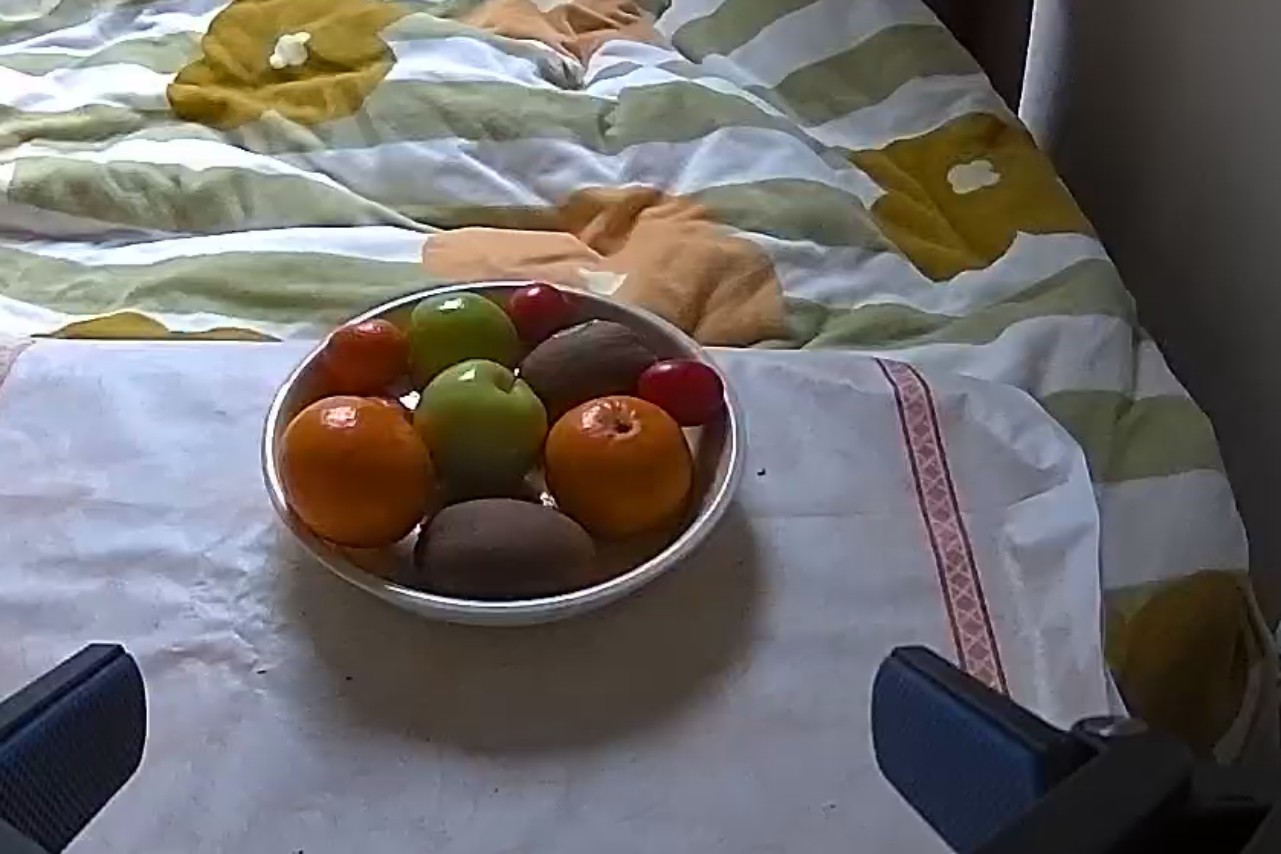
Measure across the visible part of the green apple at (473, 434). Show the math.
Actual span ≈ 4.8 cm
Edges: (429, 451), (542, 408)
Span in the image = √((542 - 429)² + (451 - 408)²) = 121 px
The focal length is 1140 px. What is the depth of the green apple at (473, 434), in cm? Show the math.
Distance from the camera = focal length × actual span / span in the image = 1140 × 4.8 / 121 = 45.2 cm
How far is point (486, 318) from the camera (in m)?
0.507
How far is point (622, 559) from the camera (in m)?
0.455
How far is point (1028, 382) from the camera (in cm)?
74.7
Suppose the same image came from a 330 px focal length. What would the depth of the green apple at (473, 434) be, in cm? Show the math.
Distance from the camera = focal length × actual span / span in the image = 330 × 4.8 / 121 = 13.1 cm
